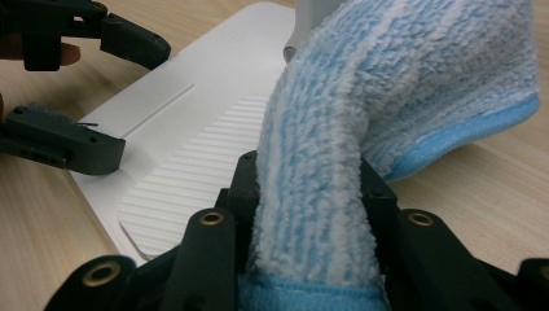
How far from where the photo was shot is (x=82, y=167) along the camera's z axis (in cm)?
12.3

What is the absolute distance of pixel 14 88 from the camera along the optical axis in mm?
217

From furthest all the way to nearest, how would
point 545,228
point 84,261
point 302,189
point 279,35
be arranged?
point 279,35, point 84,261, point 545,228, point 302,189

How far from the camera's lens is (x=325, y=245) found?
62 millimetres

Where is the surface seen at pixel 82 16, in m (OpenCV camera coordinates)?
(-0.112, -0.081, 0.163)

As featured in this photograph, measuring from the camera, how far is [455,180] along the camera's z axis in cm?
12.5

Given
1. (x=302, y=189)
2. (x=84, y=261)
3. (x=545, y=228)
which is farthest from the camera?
(x=84, y=261)

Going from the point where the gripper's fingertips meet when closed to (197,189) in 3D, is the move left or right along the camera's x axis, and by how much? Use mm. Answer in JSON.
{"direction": "left", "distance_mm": 41}

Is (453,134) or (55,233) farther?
(55,233)

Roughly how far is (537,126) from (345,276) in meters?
0.140

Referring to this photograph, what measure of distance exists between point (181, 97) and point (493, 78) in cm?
14.3

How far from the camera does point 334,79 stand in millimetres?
75

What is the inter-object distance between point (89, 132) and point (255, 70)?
0.091 meters

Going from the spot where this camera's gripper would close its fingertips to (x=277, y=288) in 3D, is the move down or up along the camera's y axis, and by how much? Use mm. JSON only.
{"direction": "down", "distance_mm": 23}

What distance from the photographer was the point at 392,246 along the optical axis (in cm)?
6.9

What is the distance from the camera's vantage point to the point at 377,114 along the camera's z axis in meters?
0.082

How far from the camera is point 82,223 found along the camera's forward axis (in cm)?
14.1

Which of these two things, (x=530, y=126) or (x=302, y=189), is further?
(x=530, y=126)

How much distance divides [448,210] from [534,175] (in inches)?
1.64

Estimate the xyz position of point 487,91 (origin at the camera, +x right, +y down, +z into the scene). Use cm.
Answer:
(6.4, -1.9, 8.4)

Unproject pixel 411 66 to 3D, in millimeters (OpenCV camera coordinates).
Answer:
(37, -24, 75)

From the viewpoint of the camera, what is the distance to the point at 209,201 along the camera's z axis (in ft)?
0.337

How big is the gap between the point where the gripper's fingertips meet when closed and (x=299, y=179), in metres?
0.044

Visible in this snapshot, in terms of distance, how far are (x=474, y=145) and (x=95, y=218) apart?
190 mm

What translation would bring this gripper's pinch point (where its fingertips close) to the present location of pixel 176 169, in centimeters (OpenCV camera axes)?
(-5.3, 0.0, 1.6)
